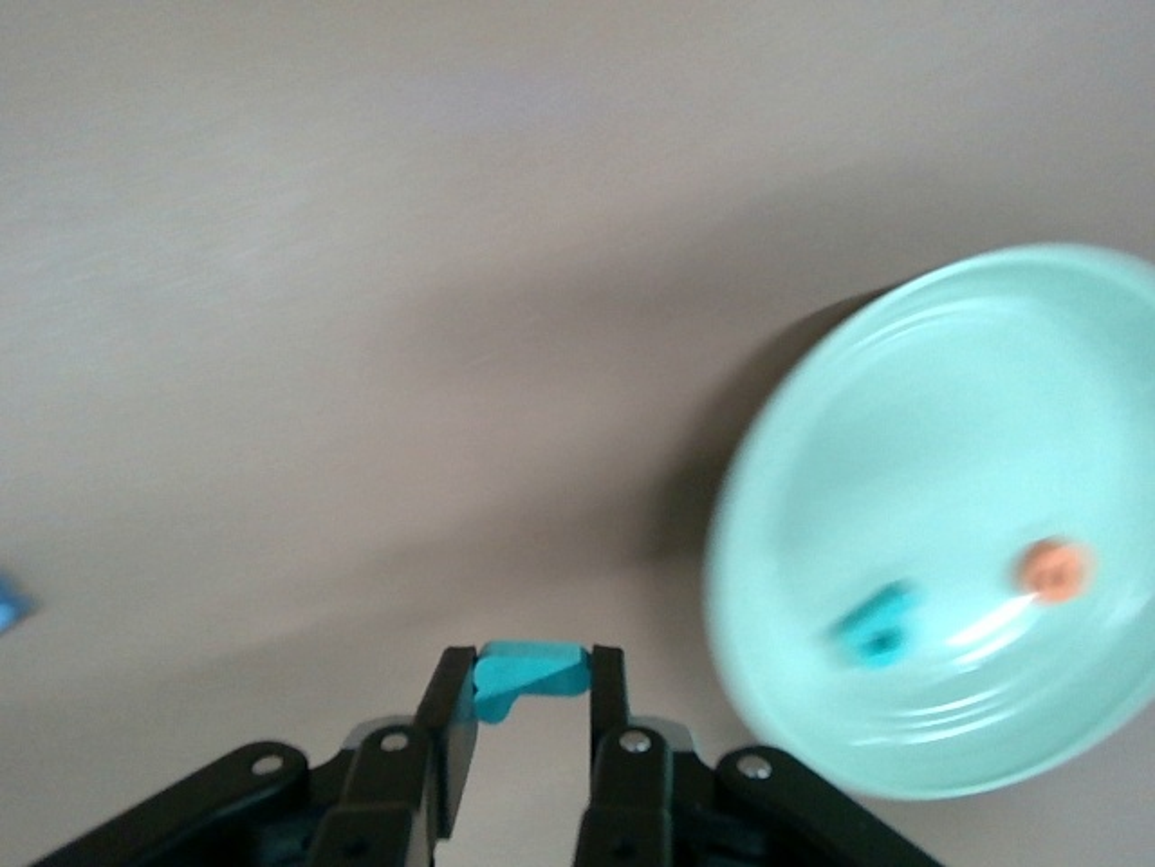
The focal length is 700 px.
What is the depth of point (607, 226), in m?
0.22
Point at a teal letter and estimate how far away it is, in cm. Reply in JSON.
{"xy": [527, 671], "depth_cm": 15.2}
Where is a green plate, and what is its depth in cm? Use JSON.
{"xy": [813, 544], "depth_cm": 24.8}
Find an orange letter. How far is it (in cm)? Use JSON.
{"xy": [1054, 571], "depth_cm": 26.4}
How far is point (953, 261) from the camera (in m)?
0.24
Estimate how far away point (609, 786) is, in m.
0.11
